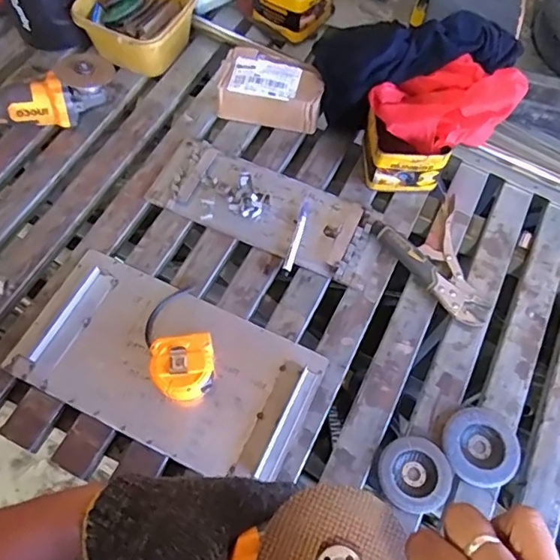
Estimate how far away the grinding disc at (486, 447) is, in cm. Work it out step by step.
Opposite edges: (481, 407), (481, 488)
True size ≈ 10.3 cm
Size in pixels = 488 - 407 = 81 px
Focal length ≈ 520 px
Distance = focal length · true size / size in pixels = 520 · 10.3 / 81 = 66.1 cm
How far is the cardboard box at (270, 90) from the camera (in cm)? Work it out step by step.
Opposite edges: (219, 79), (321, 98)
True size ≈ 17.2 cm
Size in pixels = √((321 - 219)² + (98 - 79)²) = 104 px
Distance = focal length · true size / size in pixels = 520 · 17.2 / 104 = 86.0 cm
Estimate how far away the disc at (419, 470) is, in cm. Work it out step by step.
Opposite edges: (415, 436), (415, 514)
True size ≈ 9.6 cm
Size in pixels = 514 - 436 = 78 px
Distance = focal length · true size / size in pixels = 520 · 9.6 / 78 = 64.0 cm
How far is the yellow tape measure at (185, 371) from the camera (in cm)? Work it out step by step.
Opposite edges: (181, 334), (181, 402)
True size ≈ 8.8 cm
Size in pixels = 402 - 334 = 68 px
Distance = focal length · true size / size in pixels = 520 · 8.8 / 68 = 67.3 cm
